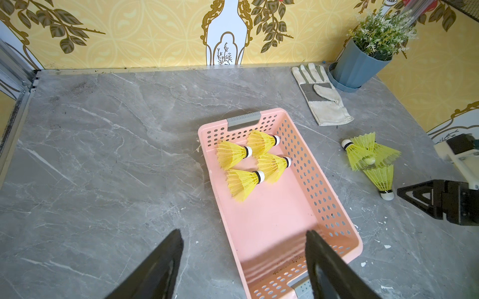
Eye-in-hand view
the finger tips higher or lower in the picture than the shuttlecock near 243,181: Lower.
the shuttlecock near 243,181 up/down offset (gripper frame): 0.117 metres down.
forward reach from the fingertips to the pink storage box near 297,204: 0.216 metres.
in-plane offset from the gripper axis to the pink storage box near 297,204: 0.127 metres right; 0.195 metres down.
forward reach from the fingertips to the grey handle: 0.290 metres.
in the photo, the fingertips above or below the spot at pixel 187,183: Below.
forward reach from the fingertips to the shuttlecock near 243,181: 0.196 metres.
